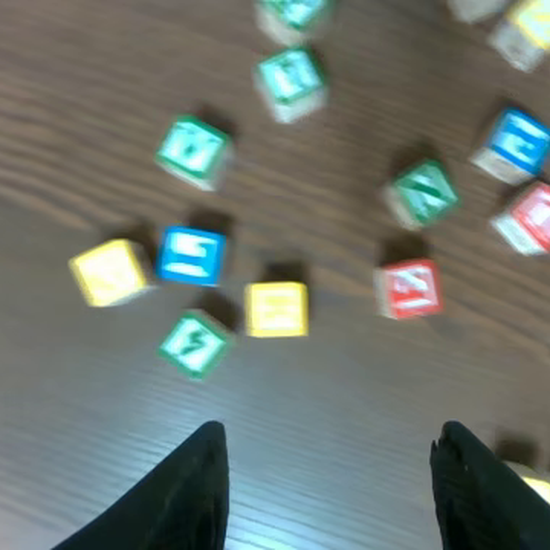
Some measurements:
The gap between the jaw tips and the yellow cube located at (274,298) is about 19 cm.
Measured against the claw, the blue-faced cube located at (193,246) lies left.
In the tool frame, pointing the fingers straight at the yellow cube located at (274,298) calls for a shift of 3 cm left and 6 cm down.
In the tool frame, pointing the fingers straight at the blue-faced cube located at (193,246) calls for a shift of 8 cm left and 4 cm down.
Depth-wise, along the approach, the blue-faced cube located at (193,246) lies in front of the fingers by 19 cm.
